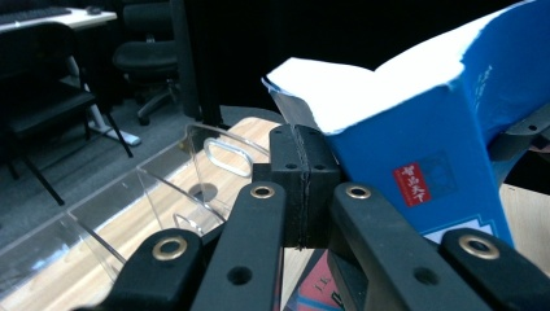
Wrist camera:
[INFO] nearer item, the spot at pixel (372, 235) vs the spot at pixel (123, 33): spot at pixel (372, 235)
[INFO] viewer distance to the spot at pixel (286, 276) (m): 0.34
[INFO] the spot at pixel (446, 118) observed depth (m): 0.09
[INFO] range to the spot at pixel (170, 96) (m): 2.13
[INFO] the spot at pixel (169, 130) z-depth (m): 1.91
